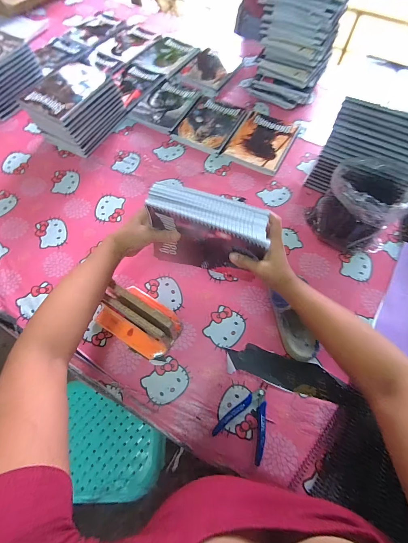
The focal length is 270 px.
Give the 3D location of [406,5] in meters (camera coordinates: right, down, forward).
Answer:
(0.882, -1.160, 1.163)

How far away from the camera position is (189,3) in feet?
5.12

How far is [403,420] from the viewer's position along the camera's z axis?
0.27 metres

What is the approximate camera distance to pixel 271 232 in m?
0.43

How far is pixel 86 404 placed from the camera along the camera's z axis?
0.48 meters

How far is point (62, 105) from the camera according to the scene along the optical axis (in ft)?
2.18

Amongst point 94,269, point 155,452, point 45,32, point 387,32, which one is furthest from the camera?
point 387,32

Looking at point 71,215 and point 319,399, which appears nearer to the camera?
point 319,399

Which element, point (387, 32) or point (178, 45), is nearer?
point (178, 45)

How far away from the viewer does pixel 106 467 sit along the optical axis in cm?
44.2

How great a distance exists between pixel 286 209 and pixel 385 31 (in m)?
1.31

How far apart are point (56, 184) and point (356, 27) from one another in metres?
1.58

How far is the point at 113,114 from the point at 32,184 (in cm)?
29.4

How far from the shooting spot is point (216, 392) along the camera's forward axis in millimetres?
491

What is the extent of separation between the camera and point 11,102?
0.81 meters

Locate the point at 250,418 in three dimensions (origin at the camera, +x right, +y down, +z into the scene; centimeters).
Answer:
(8.1, 25.9, 47.0)

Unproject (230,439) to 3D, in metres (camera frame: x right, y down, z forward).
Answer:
(0.046, 0.290, 0.459)

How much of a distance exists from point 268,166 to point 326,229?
0.790 feet

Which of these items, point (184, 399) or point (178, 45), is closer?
point (184, 399)

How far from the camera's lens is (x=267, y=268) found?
42.9cm

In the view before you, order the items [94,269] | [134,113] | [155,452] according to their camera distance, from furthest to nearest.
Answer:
[134,113] → [155,452] → [94,269]

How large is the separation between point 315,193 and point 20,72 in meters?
0.93

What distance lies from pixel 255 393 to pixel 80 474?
12.56 inches
